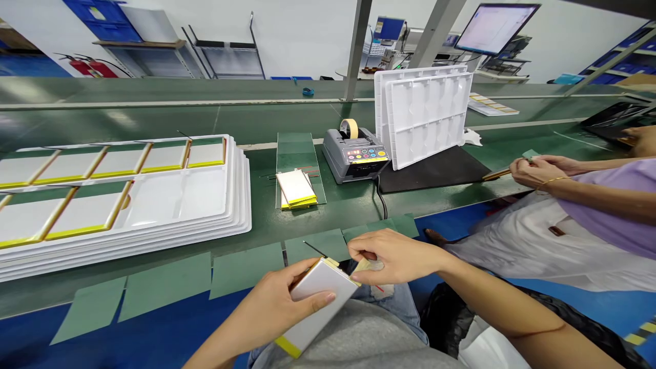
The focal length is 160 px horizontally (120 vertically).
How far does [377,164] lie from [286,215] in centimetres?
26.7

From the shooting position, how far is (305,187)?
376mm

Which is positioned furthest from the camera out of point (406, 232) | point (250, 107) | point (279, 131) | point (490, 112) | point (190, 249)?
point (490, 112)

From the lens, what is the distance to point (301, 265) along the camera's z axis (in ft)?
0.680

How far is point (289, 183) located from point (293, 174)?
3.6 centimetres

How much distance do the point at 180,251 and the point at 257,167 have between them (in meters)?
0.293

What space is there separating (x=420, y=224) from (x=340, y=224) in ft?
3.587

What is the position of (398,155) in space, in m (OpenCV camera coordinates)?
(0.185, -0.110, 0.468)

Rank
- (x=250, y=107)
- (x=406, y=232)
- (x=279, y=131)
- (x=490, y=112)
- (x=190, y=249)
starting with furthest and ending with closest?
1. (x=490, y=112)
2. (x=250, y=107)
3. (x=279, y=131)
4. (x=406, y=232)
5. (x=190, y=249)

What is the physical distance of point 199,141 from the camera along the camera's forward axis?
374 mm

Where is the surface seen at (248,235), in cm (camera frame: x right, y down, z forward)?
(-18.3, 14.4, 33.9)

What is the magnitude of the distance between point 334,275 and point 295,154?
0.443m

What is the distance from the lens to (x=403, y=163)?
49.3cm

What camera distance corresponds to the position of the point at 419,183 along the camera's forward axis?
479mm

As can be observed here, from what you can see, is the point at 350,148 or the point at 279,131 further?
the point at 279,131

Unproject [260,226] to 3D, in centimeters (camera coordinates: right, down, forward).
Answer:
(-16.5, 12.6, 35.3)

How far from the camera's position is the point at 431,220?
4.126 ft

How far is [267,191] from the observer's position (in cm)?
41.4

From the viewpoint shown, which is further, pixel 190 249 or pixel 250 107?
pixel 250 107

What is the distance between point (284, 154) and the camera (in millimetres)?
514

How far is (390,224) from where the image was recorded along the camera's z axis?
0.372 metres

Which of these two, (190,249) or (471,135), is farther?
(471,135)

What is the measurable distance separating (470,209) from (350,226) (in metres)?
1.537
